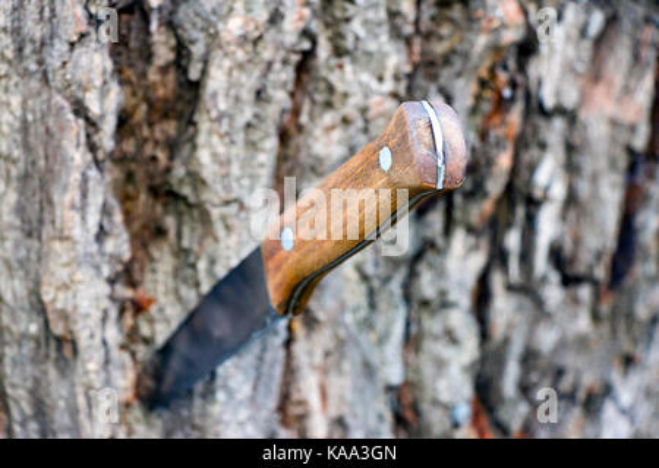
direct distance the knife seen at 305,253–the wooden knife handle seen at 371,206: 1.7 inches.
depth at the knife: 13.9 inches.
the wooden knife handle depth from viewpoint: 12.5 inches.
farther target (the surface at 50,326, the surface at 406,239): The surface at 406,239.
